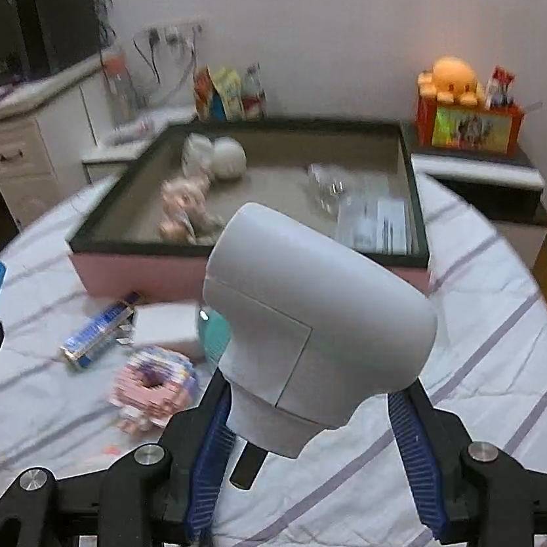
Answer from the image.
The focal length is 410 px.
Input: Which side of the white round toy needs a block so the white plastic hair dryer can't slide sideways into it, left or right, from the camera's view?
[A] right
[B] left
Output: [A]
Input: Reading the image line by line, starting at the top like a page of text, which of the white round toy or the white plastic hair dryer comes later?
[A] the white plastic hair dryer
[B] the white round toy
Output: [A]
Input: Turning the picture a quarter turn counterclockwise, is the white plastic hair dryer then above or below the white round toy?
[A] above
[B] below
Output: [A]
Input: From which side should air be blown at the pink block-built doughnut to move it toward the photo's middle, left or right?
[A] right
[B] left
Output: [B]
